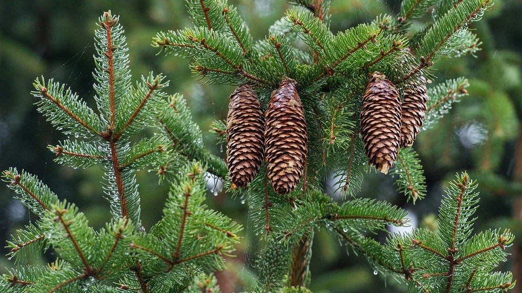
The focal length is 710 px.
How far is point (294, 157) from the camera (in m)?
0.75
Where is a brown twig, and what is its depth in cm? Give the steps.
Location: (183, 223)
Edges: (176, 261), (189, 186)
Size in the image = √((189 - 176)² + (261 - 186)²) = 76 px
True size ≈ 7.0 cm
Depth = focal length × true size / size in the image = 710 × 7.0 / 76 = 65.4 cm
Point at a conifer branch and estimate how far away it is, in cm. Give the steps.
Location: (111, 67)
Edges: (107, 12), (113, 129)
Size in the image = √((113 - 107)² + (129 - 12)²) = 117 px
True size ≈ 12.7 cm
Depth = focal length × true size / size in the image = 710 × 12.7 / 117 = 77.1 cm
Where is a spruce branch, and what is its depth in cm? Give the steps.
Location: (64, 108)
Edges: (33, 83), (98, 134)
Size in the image = √((98 - 33)² + (134 - 83)²) = 83 px
True size ≈ 8.8 cm
Depth = focal length × true size / size in the image = 710 × 8.8 / 83 = 75.3 cm
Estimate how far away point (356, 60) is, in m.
0.77
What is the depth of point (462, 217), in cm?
73.5
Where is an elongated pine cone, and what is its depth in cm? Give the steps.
Location: (285, 137)
Edges: (284, 194), (285, 77)
Size in the image = √((285 - 284)² + (194 - 77)²) = 117 px
True size ≈ 12.6 cm
Depth = focal length × true size / size in the image = 710 × 12.6 / 117 = 76.5 cm
